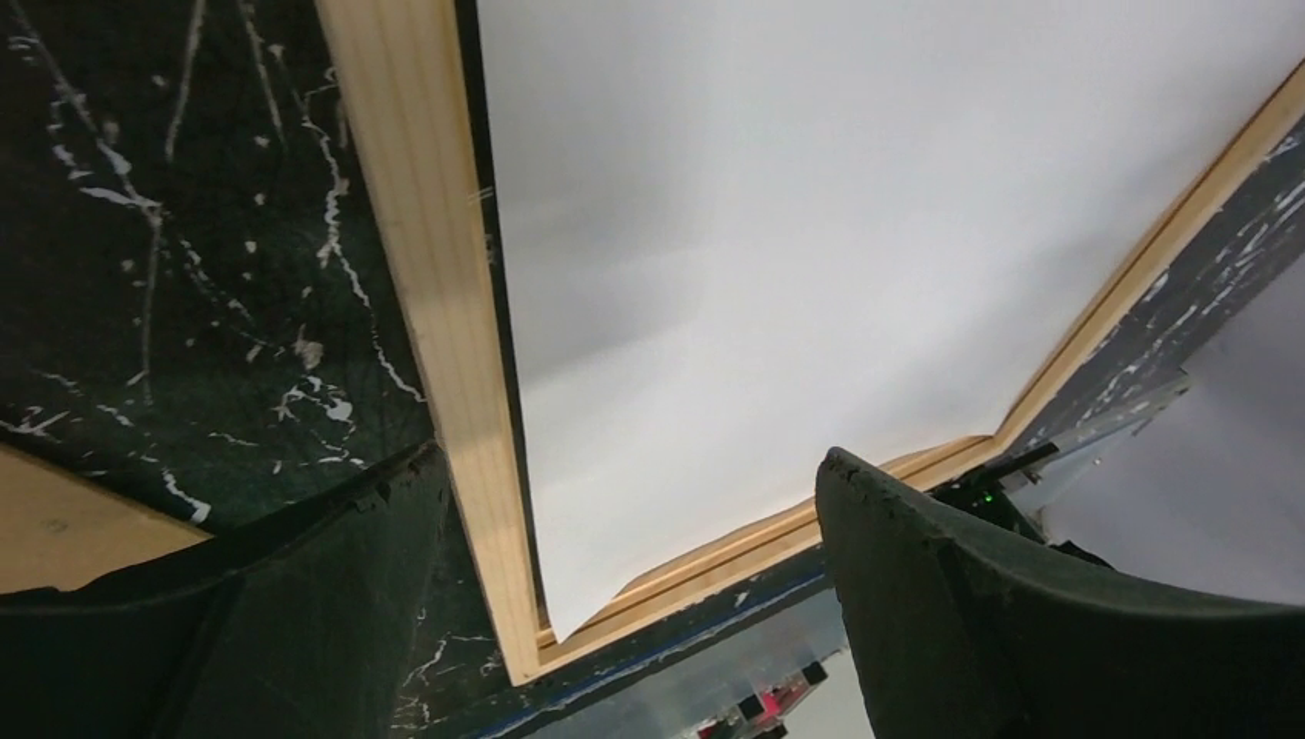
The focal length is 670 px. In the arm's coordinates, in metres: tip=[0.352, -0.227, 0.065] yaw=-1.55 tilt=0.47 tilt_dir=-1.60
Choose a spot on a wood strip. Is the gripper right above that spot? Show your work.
Wood strip: pixel (391, 37)
Going straight down, the gripper lands at: (561, 337)
Error right in the image: about -0.021 m
Error up in the image: about 0.083 m
Image right, in the arm's axes = (cos(yaw), sin(yaw)) = (cos(-1.55), sin(-1.55)) = (0.021, -1.000)
Image up, in the arm's axes = (-sin(yaw), cos(yaw)) = (1.000, 0.021)
Move = error right * image right + error up * image up = -0.021 * (0.021, -1.000) + 0.083 * (1.000, 0.021) = (0.083, 0.023) m
Target = tip + move = (0.352, -0.227) + (0.083, 0.023) = (0.435, -0.204) m
Length of the move = sqrt(0.083^2 + 0.023^2) = 0.086 m
Lined up (within 0.02 m)? 0.086 >= 0.02, so no
